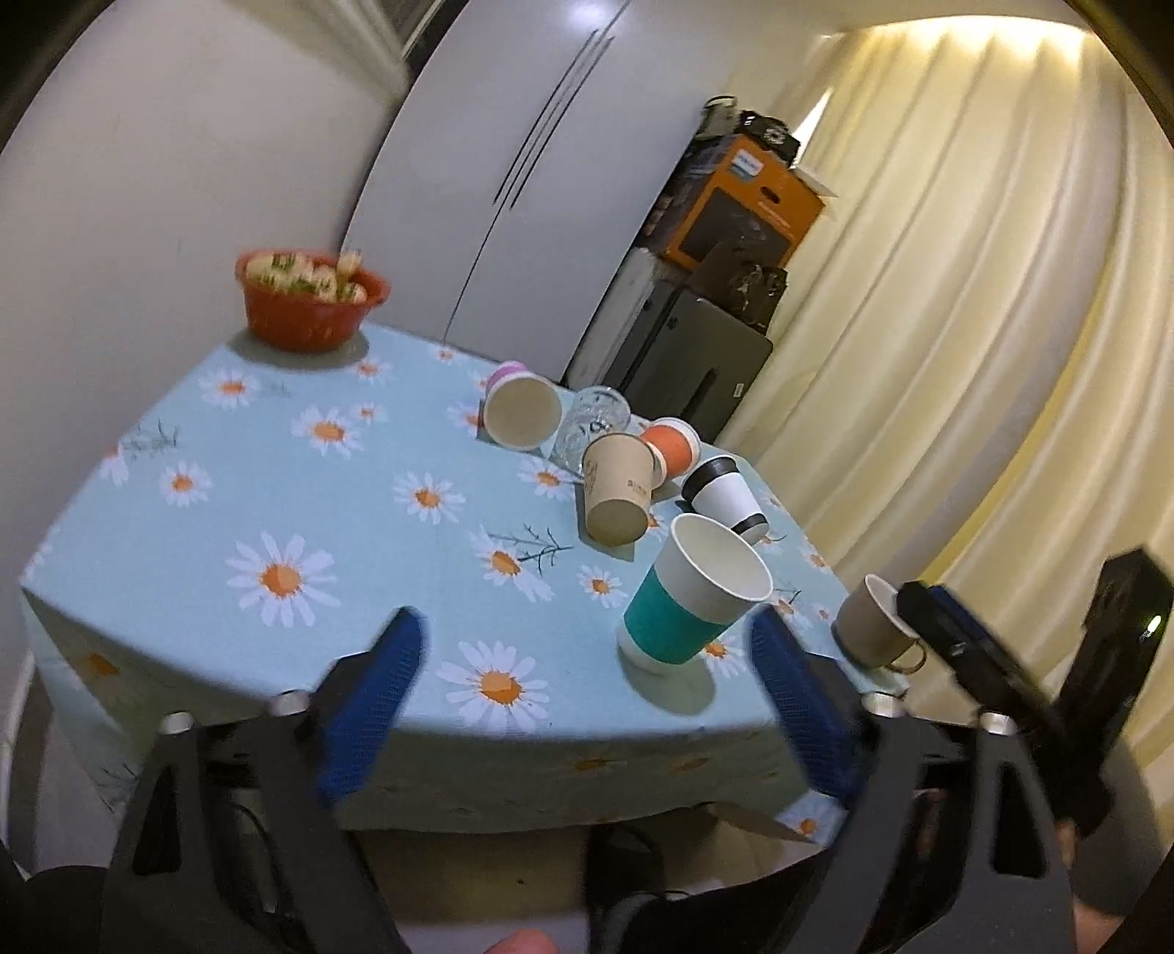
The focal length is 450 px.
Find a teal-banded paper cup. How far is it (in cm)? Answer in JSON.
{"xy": [654, 627], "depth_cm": 26.6}
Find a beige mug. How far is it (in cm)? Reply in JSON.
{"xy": [874, 637], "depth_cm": 38.5}
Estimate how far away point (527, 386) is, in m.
0.410
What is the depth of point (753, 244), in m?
1.333
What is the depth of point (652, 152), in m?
1.318
